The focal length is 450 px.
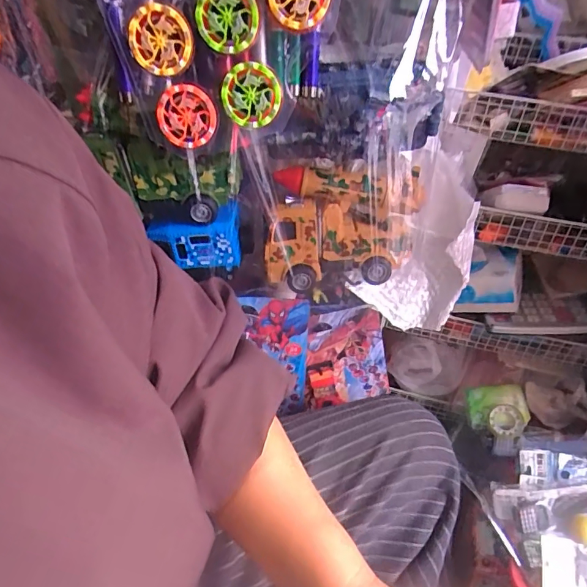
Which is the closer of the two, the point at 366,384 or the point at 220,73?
the point at 220,73

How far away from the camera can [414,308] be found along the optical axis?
53.6 cm

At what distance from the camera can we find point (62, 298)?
0.163 m

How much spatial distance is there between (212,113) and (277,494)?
268 mm

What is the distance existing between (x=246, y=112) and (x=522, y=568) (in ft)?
1.698

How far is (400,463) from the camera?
41.7 centimetres

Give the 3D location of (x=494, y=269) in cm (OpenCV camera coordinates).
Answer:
(25.5, -2.9, 57.1)

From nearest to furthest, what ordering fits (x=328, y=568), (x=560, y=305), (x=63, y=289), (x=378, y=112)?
(x=63, y=289), (x=328, y=568), (x=378, y=112), (x=560, y=305)

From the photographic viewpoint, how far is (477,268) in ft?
1.930

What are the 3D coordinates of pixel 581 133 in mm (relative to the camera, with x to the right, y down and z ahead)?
(310, -170, 492)

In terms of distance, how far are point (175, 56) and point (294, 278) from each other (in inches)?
8.42

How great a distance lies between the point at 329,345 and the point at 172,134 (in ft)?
0.980

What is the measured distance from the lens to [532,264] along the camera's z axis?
67.5 centimetres

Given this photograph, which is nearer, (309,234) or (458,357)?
(309,234)

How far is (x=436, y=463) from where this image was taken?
1.422 feet

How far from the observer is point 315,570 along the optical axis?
241 mm

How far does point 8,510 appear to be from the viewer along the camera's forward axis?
13.5 centimetres

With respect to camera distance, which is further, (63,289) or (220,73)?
(220,73)

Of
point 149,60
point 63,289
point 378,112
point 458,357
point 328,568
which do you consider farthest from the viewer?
point 458,357

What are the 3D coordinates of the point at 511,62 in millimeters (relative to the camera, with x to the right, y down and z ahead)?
(253, -266, 540)

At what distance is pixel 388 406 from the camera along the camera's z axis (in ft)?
1.518

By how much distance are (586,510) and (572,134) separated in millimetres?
411

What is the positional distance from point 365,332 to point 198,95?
1.025 feet
